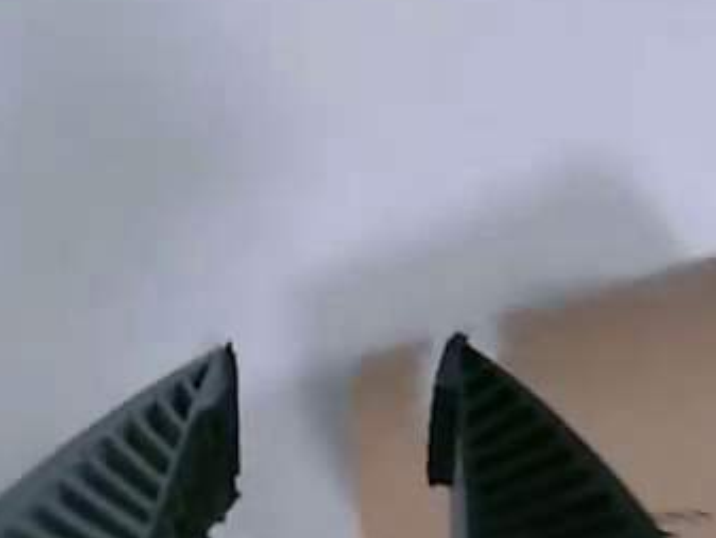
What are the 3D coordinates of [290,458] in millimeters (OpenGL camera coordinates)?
(-17, -46, -238)

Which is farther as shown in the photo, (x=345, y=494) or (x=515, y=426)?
(x=345, y=494)

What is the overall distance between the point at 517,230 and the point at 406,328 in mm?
36

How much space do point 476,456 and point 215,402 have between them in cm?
3.2

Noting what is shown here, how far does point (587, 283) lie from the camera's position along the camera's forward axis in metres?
0.238

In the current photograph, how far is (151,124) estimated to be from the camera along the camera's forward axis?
0.826ft

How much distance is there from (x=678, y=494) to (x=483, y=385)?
0.069 meters

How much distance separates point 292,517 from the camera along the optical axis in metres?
0.236

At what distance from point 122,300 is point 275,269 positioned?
0.134ft

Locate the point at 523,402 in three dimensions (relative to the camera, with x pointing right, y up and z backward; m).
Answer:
(0.020, -0.016, -0.121)

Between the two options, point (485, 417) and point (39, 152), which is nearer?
point (485, 417)

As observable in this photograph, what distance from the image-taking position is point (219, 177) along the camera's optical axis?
0.817 ft

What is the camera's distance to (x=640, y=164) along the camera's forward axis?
0.241 metres

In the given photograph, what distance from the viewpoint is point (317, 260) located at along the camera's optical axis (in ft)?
0.802

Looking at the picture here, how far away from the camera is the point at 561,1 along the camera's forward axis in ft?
0.814

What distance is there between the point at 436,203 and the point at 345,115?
0.033 meters

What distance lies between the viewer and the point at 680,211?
9.41 inches

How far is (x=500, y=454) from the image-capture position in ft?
0.368

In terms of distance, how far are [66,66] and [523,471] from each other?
19.2cm

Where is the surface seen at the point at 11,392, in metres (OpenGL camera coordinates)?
(-0.089, -0.032, -0.246)
